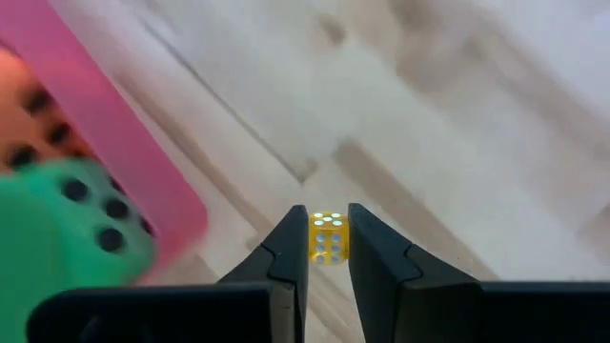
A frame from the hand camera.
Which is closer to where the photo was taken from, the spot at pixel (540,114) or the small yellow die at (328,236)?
The small yellow die at (328,236) is the nearer one.
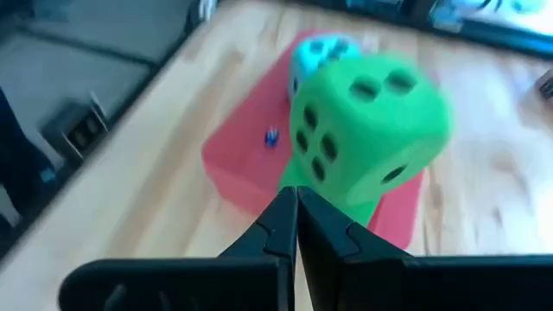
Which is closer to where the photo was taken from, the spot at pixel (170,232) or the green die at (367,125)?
The green die at (367,125) is the nearer one.
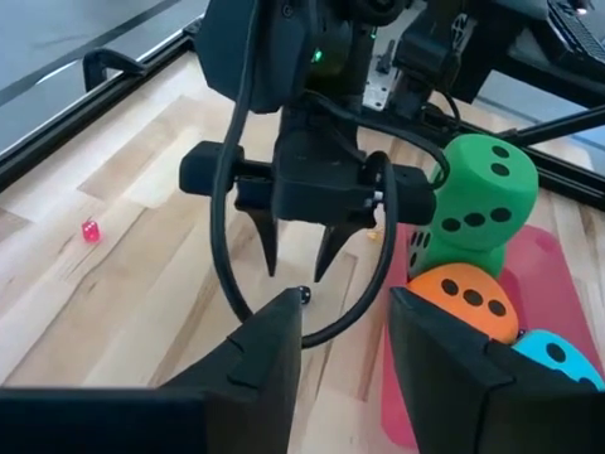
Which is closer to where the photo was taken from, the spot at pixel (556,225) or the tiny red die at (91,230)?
The tiny red die at (91,230) is the nearer one.
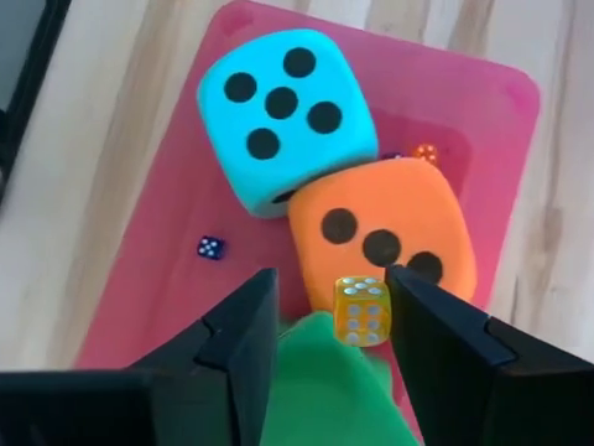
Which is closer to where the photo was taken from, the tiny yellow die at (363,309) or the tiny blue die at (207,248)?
The tiny yellow die is the nearer one.
